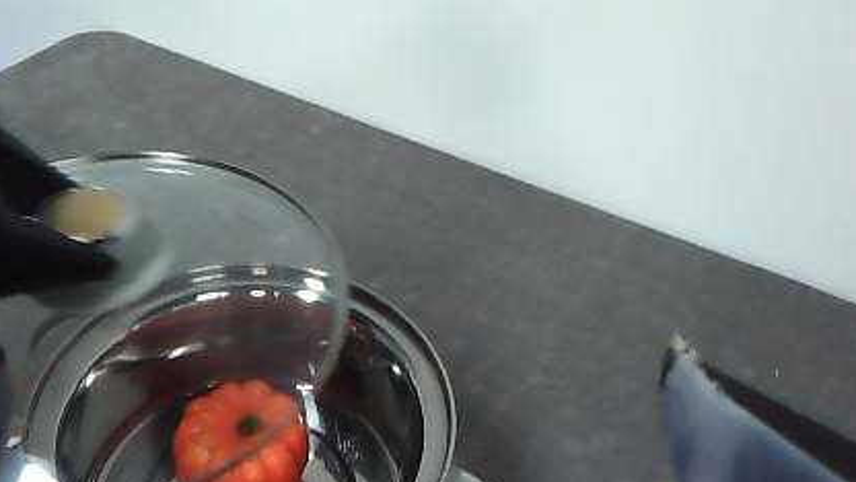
Of the two sideways gaps around the orange pumpkin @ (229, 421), is the gap to the left border the larger one? No
After mirroring the image top-to-bottom, on which side of the gripper, left or right, would the orange pumpkin sit? Left
